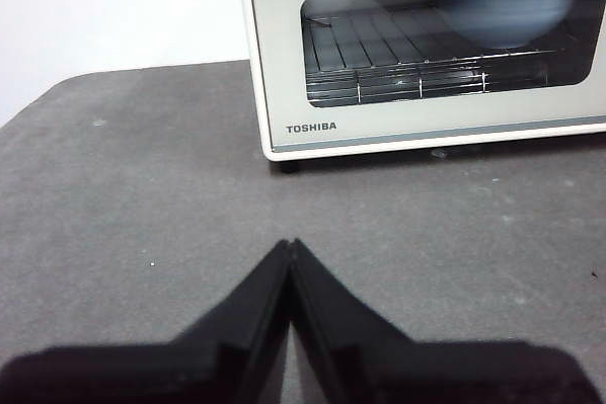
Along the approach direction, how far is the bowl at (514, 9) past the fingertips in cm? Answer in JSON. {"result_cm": 24.9}
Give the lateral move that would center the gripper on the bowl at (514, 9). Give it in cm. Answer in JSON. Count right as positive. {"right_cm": 16.2}
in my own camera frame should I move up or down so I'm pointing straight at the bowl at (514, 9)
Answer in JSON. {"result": "up"}
